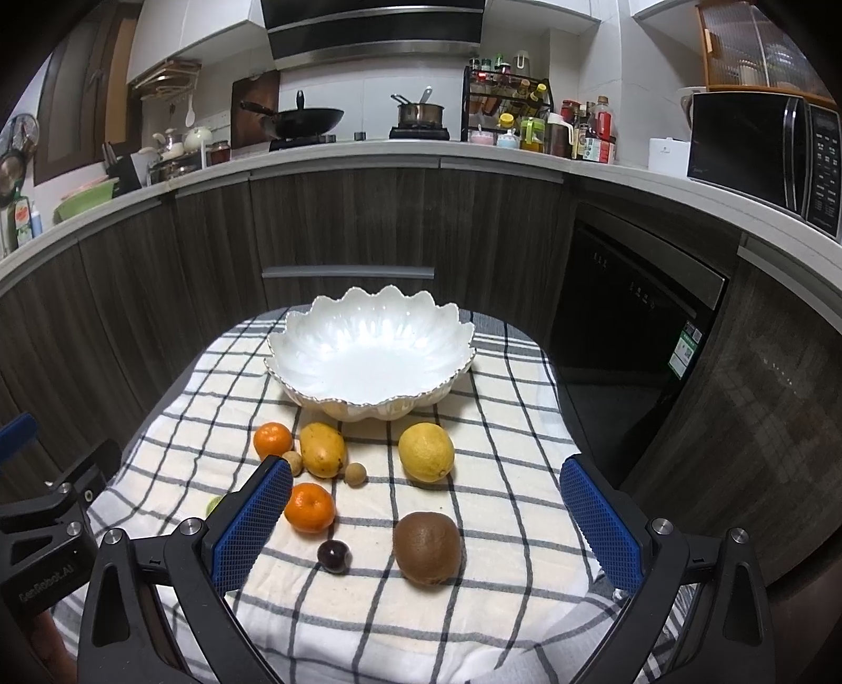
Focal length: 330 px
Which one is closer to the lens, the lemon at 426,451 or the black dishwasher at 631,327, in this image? The lemon is closest.
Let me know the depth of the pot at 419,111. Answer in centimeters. Around 85 centimeters.
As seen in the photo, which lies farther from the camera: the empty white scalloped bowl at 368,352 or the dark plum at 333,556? It would be the empty white scalloped bowl.
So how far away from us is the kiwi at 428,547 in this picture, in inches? Depth: 8 inches.
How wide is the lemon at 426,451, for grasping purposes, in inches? Roughly 2 inches.
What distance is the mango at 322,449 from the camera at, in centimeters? About 31 centimeters from the camera.
